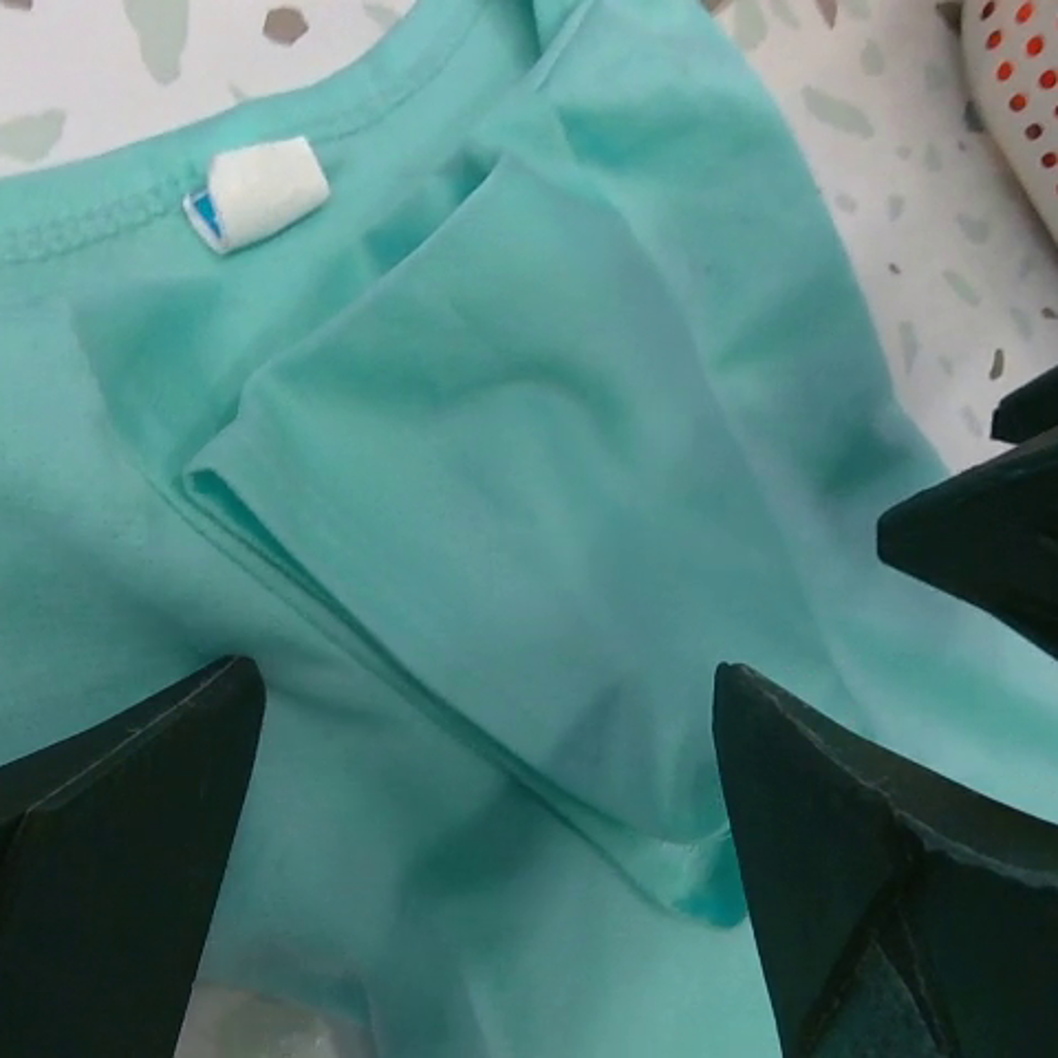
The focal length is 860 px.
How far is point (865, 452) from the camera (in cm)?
23.2
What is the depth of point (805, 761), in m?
0.099
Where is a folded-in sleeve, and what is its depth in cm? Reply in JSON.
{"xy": [472, 486], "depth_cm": 16.6}
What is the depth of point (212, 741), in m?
0.124
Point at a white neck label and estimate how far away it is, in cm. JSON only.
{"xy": [263, 188], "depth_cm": 16.8}
